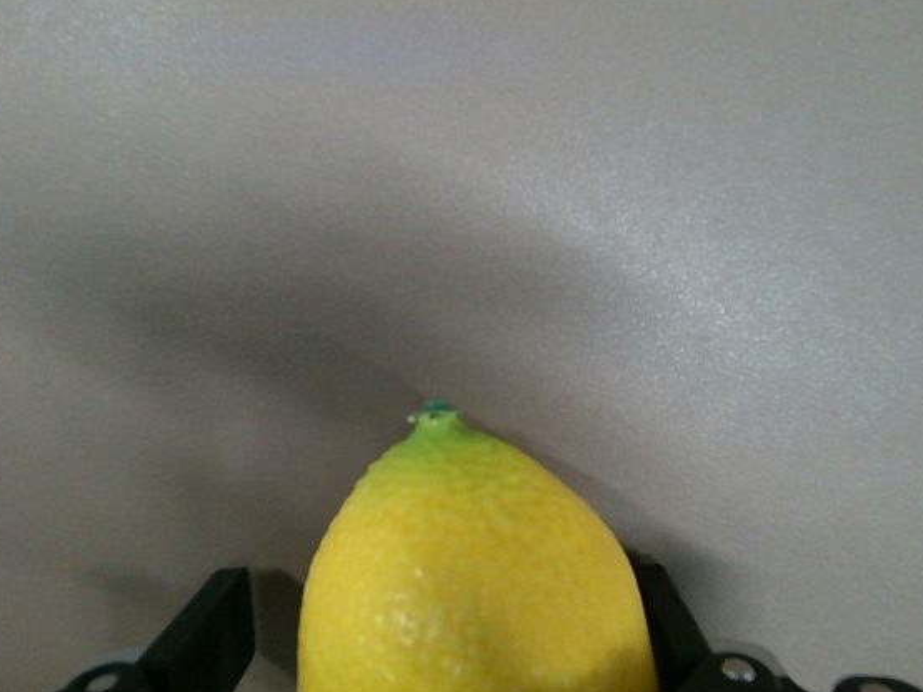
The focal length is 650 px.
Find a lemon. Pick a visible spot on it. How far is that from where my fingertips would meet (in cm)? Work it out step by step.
Where the fingertips would meet: at (443, 576), depth ≈ 16.4 cm
Lemon: at (472, 609), depth ≈ 10.2 cm
Forward = object depth - fingertip depth = 10.2 - 16.4 = -6.2 cm
Right of the fingertips ≈ 0.9 cm
Down from the fingertips ≈ -1.7 cm
Straight-line distance = √(forward² + right² + down²) = √((-6.2)² + 0.9² + (-1.7)²) = 6.5 cm
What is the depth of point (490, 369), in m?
0.141
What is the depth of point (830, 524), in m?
0.142
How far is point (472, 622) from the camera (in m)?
0.101
